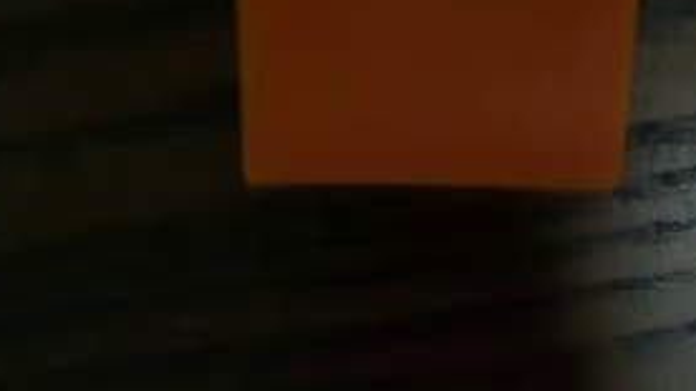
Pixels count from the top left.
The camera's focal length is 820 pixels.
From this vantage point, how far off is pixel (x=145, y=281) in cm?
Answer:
8.8 cm
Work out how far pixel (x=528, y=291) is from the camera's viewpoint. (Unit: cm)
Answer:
8.5 cm
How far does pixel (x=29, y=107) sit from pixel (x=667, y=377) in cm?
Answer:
7.2 cm
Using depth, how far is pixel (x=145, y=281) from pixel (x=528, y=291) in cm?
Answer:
4.0 cm
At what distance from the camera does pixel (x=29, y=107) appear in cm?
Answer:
8.4 cm
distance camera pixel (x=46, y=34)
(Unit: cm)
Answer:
8.1 cm
